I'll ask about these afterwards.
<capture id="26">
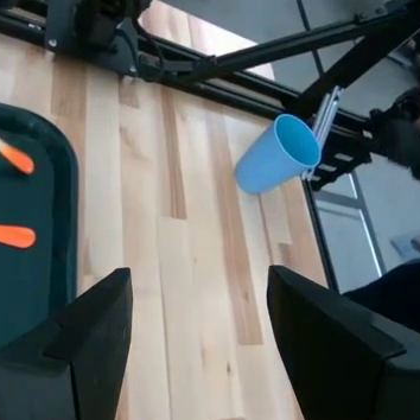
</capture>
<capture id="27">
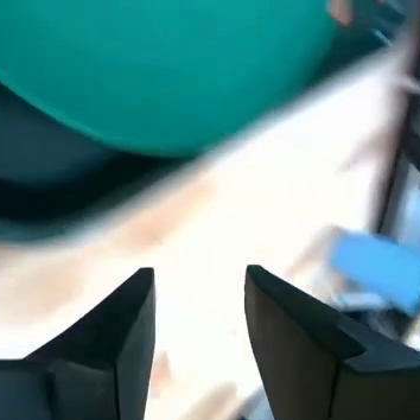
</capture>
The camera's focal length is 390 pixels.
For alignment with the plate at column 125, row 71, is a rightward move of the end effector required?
No
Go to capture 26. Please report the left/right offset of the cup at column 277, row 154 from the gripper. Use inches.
Right: 5.2 inches
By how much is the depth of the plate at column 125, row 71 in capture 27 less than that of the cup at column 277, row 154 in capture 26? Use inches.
12.6 inches
